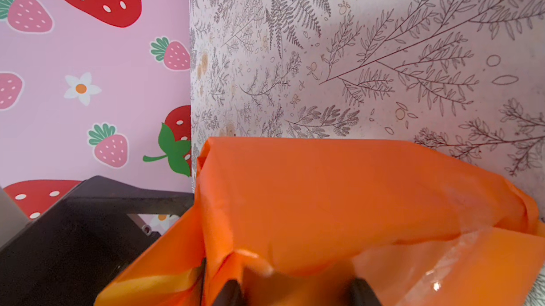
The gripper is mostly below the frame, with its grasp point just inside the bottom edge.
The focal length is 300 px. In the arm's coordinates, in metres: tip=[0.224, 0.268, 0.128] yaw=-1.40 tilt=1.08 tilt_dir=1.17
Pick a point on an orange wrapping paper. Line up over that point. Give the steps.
Orange wrapping paper: pixel (445, 218)
Where the gripper would land: (298, 299)
Gap right in the picture ≈ 0.018 m
Gap up in the picture ≈ 0.021 m
Picture right, in the arm's axes = (cos(yaw), sin(yaw)) = (cos(-1.40), sin(-1.40)) = (0.170, -0.985)
Picture up, in the arm's axes = (-sin(yaw), cos(yaw)) = (0.985, 0.170)
Move = gap right · picture right + gap up · picture up = 0.018 · (0.170, -0.985) + 0.021 · (0.985, 0.170) = (0.024, -0.014) m
Goal = tip + move = (0.224, 0.268) + (0.024, -0.014) = (0.248, 0.254) m
Length of the move = √(0.024² + (-0.014)²) = 0.028 m
Already lined up (within 0.02 m)? 0.028 ≥ 0.02, so no
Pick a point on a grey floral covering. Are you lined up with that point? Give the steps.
Grey floral covering: pixel (489, 15)
Where the gripper would land: (298, 299)
Gap right in the picture ≈ 0.005 m
Gap up in the picture ≈ 0.109 m
Picture right, in the arm's axes = (cos(yaw), sin(yaw)) = (cos(-1.40), sin(-1.40)) = (0.170, -0.985)
Picture up, in the arm's axes = (-sin(yaw), cos(yaw)) = (0.985, 0.170)
Move = gap right · picture right + gap up · picture up = 0.005 · (0.170, -0.985) + 0.109 · (0.985, 0.170) = (0.108, 0.014) m
Goal = tip + move = (0.224, 0.268) + (0.108, 0.014) = (0.332, 0.282) m
Length of the move = √(0.108² + 0.014²) = 0.109 m
Lined up (within 0.02 m)? 0.109 ≥ 0.02, so no
